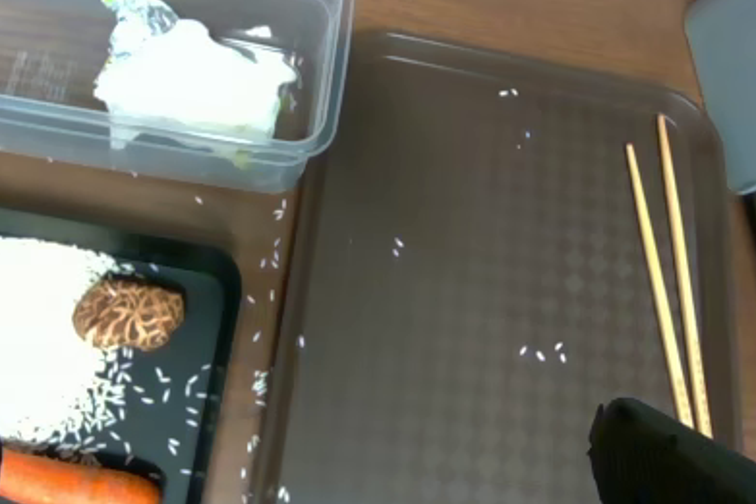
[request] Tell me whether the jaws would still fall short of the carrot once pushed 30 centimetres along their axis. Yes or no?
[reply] No
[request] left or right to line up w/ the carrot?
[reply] left
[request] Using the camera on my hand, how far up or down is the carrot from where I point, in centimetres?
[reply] 21.1 down
